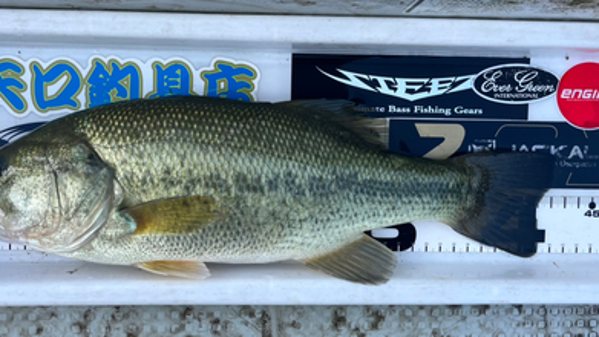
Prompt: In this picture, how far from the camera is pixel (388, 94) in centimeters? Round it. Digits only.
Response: 49

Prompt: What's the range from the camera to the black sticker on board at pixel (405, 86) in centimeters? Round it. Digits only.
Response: 49

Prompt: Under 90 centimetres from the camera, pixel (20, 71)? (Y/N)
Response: Y

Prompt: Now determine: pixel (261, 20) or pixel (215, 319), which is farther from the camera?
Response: pixel (215, 319)

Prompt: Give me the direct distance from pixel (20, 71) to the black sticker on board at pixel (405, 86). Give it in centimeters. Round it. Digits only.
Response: 27

